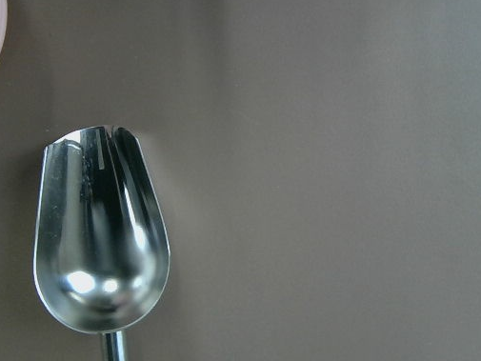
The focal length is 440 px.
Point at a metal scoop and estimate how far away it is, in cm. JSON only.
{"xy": [101, 243], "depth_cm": 32.5}
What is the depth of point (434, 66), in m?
0.340
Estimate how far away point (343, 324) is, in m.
0.358
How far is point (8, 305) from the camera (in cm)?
35.5
